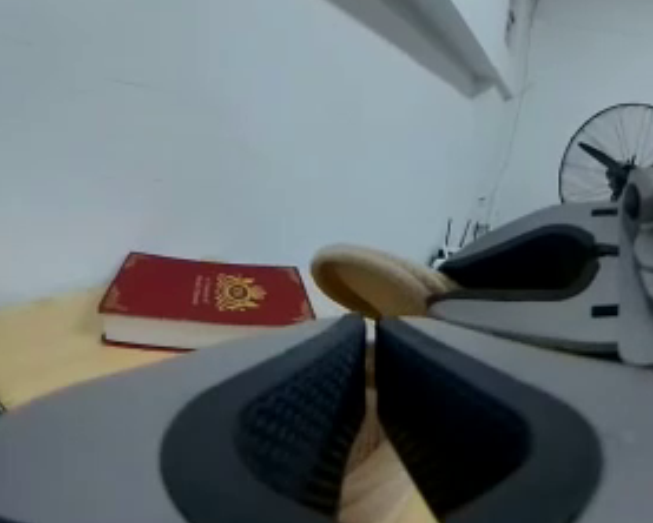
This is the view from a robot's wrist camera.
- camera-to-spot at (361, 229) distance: 1238 mm
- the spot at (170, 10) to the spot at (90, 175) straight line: 274 mm
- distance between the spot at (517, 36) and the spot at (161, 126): 2477 mm
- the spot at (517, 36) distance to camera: 1891 mm
